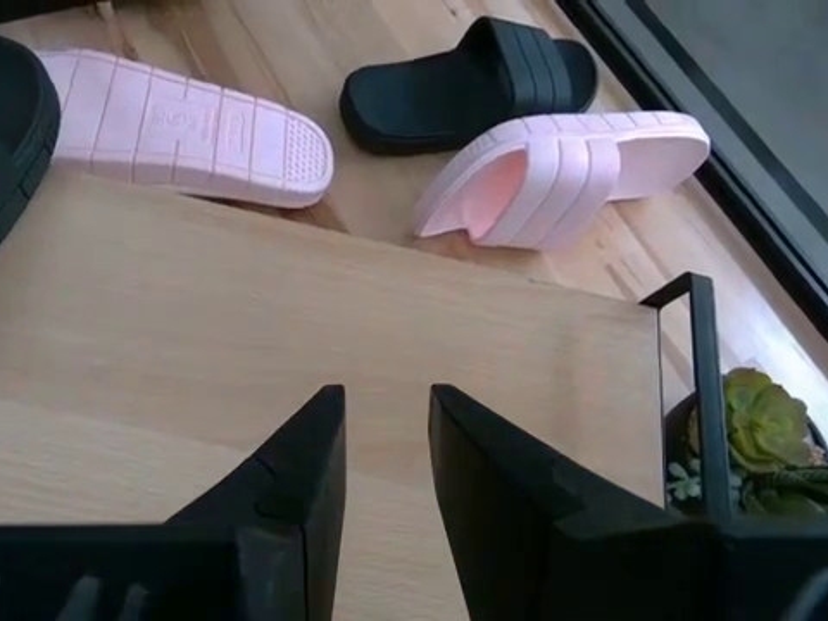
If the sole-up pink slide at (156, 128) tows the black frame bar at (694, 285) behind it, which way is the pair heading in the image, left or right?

left

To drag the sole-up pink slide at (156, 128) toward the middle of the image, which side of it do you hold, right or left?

right

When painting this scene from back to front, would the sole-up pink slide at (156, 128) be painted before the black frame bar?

yes

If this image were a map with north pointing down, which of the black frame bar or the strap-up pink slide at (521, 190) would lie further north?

the black frame bar

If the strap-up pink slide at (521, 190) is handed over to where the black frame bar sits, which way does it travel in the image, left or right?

right

